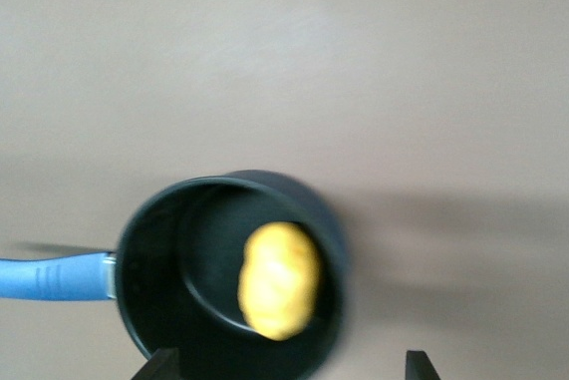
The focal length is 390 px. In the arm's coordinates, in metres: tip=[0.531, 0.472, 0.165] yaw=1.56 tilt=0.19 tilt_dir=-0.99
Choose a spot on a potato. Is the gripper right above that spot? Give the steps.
Potato: pixel (280, 271)
Going straight down, the gripper lands at: (338, 245)
Offset right in the picture ≈ -0.035 m
Offset up in the picture ≈ -0.003 m
Picture right, in the arm's axes = (cos(yaw), sin(yaw)) = (cos(1.56), sin(1.56)) = (0.011, 1.000)
Picture up, in the arm's axes = (-sin(yaw), cos(yaw)) = (-1.000, 0.011)
Move = offset right × picture right + offset up × picture up = -0.035 × (0.011, 1.000) + (-0.003) × (-1.000, 0.011) = (0.003, -0.035) m
Goal = tip + move = (0.531, 0.472) + (0.003, -0.035) = (0.534, 0.437) m
Distance to move = √(0.003² + (-0.035)²) = 0.035 m
Lined up (within 0.02 m)? 0.035 ≥ 0.02, so no
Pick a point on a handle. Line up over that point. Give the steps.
Handle: pixel (76, 277)
Going straight down, the gripper lands at: (338, 245)
Offset right in the picture ≈ -0.171 m
Offset up in the picture ≈ -0.001 m
Picture right, in the arm's axes = (cos(yaw), sin(yaw)) = (cos(1.56), sin(1.56)) = (0.011, 1.000)
Picture up, in the arm's axes = (-sin(yaw), cos(yaw)) = (-1.000, 0.011)
Move = offset right × picture right + offset up × picture up = -0.171 × (0.011, 1.000) + (-0.001) × (-1.000, 0.011) = (-0.001, -0.171) m
Goal = tip + move = (0.531, 0.472) + (-0.001, -0.171) = (0.530, 0.301) m
Distance to move = √((-0.001)² + (-0.171)²) = 0.171 m
Lined up before moving (within 0.02 m)? 0.171 ≥ 0.02, so no
